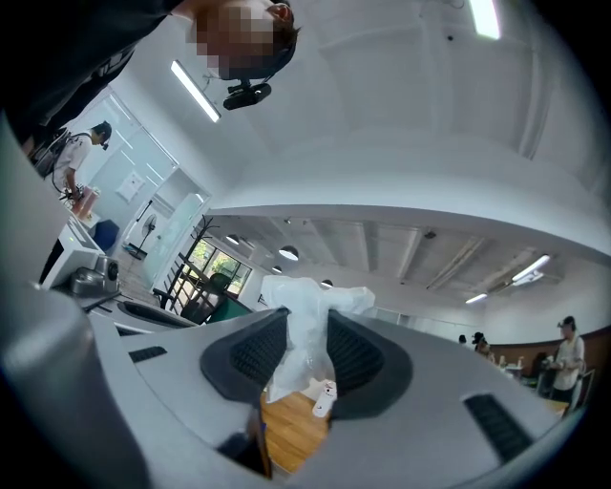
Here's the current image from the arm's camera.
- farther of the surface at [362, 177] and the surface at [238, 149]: surface at [238, 149]
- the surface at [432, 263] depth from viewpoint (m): 3.49
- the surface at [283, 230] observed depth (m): 5.40
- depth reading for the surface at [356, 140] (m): 1.78
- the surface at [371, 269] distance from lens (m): 5.56
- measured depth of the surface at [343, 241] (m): 4.68
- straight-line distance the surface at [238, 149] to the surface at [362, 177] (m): 3.05
